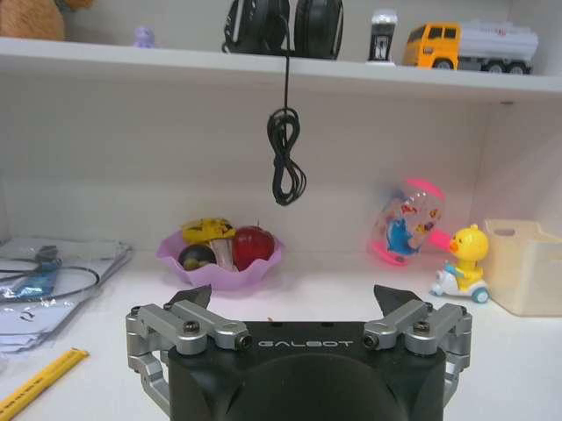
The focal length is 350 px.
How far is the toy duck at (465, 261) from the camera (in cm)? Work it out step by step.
Physical size ≈ 11.6 cm
Edges: (459, 295), (472, 224)
Size in the image = √((472 - 459)² + (295 - 224)²) = 72 px
Distance = focal length · physical size / size in the image = 350 · 11.6 / 72 = 56.4 cm
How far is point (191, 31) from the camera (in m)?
0.611
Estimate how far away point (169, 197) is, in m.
0.680
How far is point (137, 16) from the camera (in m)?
0.596
